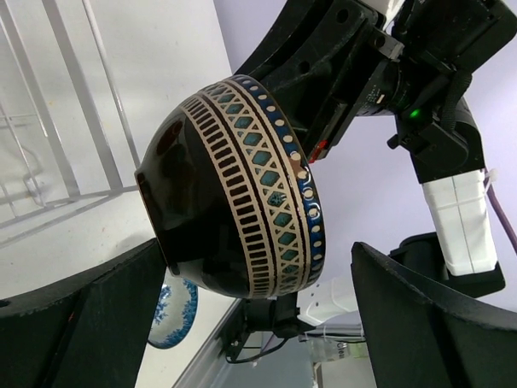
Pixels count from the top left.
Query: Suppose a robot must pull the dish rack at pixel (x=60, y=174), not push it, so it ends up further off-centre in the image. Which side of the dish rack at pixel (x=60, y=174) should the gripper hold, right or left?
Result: left
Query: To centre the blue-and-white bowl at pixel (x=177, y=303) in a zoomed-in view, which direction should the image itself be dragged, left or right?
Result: right
